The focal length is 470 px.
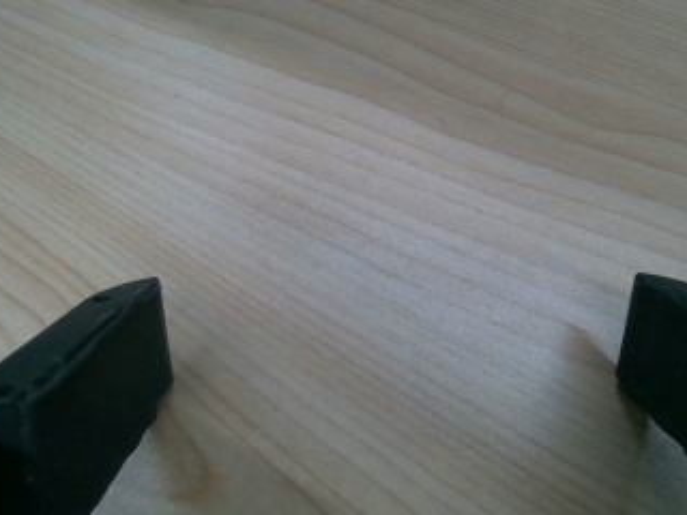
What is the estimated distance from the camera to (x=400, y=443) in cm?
9.2

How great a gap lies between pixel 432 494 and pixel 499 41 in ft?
0.419

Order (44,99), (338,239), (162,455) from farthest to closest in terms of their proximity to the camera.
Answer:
(44,99) > (338,239) > (162,455)

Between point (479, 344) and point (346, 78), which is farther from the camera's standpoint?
point (346, 78)

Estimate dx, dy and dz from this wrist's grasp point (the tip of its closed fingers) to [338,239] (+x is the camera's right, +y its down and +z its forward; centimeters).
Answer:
(-1.3, -1.1, 0.1)

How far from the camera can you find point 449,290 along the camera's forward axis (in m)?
0.106

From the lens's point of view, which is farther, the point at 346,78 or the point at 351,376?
the point at 346,78

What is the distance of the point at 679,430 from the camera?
0.071 m

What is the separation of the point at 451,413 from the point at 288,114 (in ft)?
0.290

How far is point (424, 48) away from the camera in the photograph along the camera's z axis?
0.141m

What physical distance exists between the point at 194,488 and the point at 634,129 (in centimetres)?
14.0

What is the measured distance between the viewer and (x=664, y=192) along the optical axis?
0.117 metres

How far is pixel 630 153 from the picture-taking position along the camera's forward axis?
122 mm

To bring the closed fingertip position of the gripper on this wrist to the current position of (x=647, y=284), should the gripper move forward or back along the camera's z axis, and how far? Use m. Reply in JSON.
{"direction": "back", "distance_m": 0.036}

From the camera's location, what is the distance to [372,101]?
5.20 inches

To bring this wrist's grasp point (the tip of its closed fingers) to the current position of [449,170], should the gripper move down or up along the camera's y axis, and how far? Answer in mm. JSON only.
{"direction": "up", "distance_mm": 29}

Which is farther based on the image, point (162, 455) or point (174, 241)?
point (174, 241)

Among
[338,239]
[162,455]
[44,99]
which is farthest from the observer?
[44,99]

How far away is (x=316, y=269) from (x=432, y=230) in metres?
0.030

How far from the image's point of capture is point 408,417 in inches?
3.72

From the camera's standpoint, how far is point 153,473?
91 millimetres

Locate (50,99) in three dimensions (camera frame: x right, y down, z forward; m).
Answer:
(-0.084, -0.045, 0.135)

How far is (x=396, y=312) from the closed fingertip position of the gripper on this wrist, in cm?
1.0

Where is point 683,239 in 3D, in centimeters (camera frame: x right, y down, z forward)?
(8.3, -0.4, 11.1)

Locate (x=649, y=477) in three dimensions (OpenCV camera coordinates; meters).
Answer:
(0.059, 0.043, 0.088)

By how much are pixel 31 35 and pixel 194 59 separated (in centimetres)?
5.4
